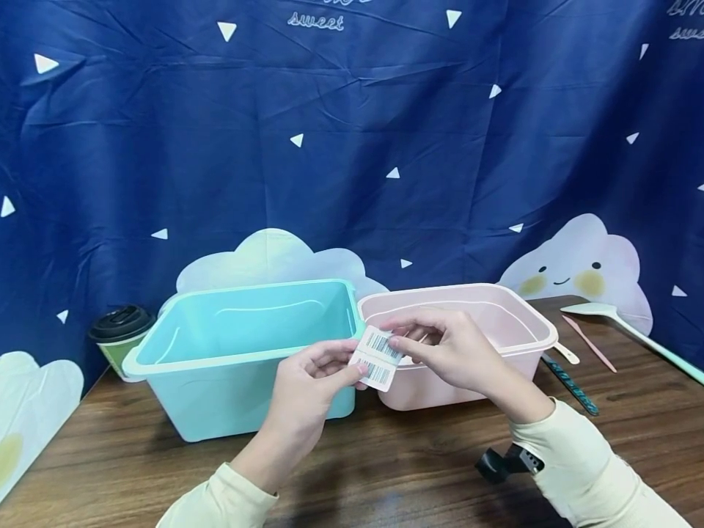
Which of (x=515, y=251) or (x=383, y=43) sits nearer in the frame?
(x=383, y=43)

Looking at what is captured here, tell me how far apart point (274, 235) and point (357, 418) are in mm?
364

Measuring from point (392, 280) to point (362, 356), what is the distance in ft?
1.232

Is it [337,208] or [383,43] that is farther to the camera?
[337,208]

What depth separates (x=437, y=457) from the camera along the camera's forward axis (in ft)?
1.454

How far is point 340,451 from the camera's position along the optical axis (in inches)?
18.24

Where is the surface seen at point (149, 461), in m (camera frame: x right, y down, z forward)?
(-0.268, 0.292, 0.498)

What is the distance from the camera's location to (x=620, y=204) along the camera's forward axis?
2.094 ft

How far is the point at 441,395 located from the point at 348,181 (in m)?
0.414

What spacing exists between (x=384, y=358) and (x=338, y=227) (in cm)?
35.0

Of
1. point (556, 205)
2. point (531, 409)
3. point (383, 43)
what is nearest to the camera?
point (531, 409)

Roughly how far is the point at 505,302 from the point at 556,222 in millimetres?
227

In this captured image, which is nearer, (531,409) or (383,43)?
(531,409)

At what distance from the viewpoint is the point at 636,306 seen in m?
0.651

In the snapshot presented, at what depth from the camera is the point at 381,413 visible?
1.763 ft

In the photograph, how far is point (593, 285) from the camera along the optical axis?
0.762m

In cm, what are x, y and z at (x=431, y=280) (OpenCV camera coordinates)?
(16.8, 3.8, 72.6)

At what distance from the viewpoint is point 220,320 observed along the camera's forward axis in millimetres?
628

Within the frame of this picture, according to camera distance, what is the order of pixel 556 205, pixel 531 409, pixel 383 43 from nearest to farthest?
pixel 531 409 → pixel 383 43 → pixel 556 205

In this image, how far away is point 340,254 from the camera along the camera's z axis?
0.685 meters

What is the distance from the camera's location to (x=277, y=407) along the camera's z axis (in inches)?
12.81

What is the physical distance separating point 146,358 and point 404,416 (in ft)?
1.202

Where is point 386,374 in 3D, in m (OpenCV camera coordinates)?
(0.037, 0.131, 0.372)
